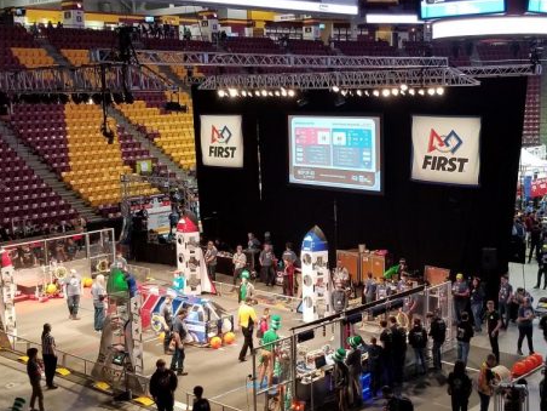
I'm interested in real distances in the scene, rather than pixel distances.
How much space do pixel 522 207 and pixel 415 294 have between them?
964 centimetres

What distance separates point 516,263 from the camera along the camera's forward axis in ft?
69.1

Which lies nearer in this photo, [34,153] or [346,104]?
[346,104]

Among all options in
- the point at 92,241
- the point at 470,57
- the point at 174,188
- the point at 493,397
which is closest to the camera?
the point at 493,397

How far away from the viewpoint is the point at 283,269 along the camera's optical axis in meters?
19.4

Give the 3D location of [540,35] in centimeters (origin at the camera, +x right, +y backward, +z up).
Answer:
(656, -1918, 417)

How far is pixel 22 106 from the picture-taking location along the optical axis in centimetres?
2919

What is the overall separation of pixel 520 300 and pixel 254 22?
122 ft

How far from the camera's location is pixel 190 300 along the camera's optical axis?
50.9ft

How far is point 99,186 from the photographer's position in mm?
27783

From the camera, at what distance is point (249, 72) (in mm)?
39397

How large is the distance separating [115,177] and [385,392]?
20.0 meters

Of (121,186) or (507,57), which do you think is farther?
(507,57)

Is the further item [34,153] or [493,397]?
[34,153]

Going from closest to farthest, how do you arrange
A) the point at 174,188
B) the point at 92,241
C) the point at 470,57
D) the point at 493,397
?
the point at 493,397 < the point at 92,241 < the point at 174,188 < the point at 470,57

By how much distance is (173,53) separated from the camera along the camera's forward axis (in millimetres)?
17724

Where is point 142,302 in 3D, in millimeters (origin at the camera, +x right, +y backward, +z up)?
(-2650, -16414, -1962)

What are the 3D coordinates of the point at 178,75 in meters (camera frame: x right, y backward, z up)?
(-4.21, -35.79, 5.77)

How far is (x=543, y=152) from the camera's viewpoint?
27.0 metres

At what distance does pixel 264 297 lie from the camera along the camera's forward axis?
18898mm

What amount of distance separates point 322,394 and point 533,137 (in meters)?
28.3

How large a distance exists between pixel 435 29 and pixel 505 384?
1138cm

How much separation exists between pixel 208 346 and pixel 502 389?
6590 millimetres
